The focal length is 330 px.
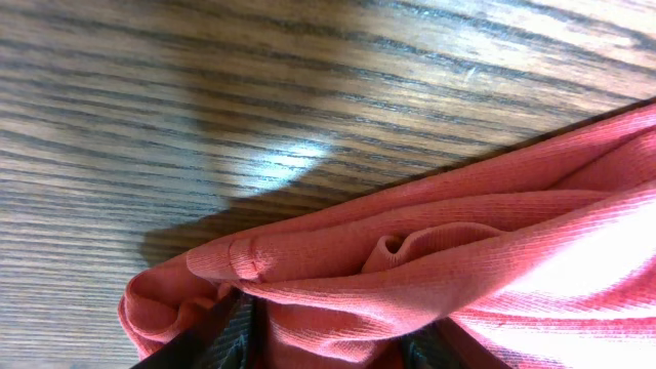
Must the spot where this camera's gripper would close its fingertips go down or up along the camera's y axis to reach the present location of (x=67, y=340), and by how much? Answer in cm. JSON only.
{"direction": "down", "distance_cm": 2.3}

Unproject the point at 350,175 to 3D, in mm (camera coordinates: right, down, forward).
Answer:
(5, -2, 81)

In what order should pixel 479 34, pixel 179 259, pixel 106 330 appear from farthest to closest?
pixel 106 330 → pixel 179 259 → pixel 479 34

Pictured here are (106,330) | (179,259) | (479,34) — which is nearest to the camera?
(479,34)

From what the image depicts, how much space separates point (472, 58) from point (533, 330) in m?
0.07

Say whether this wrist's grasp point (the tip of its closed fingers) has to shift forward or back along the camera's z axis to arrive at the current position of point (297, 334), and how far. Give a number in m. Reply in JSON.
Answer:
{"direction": "back", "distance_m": 0.020}

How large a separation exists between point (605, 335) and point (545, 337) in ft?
0.04

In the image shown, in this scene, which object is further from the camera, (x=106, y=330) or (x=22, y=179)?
(x=106, y=330)

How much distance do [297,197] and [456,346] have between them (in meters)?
0.05

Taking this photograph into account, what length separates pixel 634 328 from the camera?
7.7 cm

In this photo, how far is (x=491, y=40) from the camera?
0.06 meters

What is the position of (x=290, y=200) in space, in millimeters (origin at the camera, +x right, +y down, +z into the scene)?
(-10, 4, 85)

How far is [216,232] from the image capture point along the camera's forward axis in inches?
3.57

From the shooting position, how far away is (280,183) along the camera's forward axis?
81 millimetres

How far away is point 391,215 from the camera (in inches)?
2.98

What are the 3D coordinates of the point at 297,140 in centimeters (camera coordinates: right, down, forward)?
(-0.7, -1.0, 7.4)

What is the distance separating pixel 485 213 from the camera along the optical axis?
0.07 metres

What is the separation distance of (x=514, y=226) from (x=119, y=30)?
0.282ft

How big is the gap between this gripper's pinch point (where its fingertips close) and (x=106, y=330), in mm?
84

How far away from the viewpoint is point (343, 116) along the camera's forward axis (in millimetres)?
71

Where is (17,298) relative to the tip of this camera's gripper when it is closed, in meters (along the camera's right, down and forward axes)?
(-0.098, 0.002, 0.009)

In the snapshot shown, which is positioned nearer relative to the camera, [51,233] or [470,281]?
[470,281]

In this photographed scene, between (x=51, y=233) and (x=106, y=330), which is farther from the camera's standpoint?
(x=106, y=330)

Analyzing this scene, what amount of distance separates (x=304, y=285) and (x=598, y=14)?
77 millimetres

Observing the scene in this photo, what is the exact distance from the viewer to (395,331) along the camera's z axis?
0.228 ft

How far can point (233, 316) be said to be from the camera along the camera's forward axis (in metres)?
0.07
